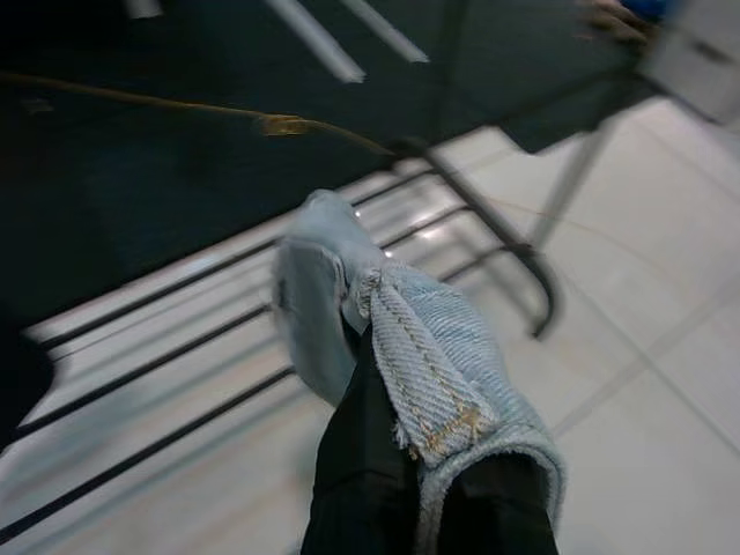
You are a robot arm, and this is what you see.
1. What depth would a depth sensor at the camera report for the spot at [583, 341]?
About 34.5 inches.
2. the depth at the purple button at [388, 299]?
I can't spot any purple button.
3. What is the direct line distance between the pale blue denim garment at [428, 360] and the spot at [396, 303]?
That's roughly 0.6 inches.
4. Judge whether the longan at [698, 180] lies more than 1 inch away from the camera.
I can't find the longan in this picture.
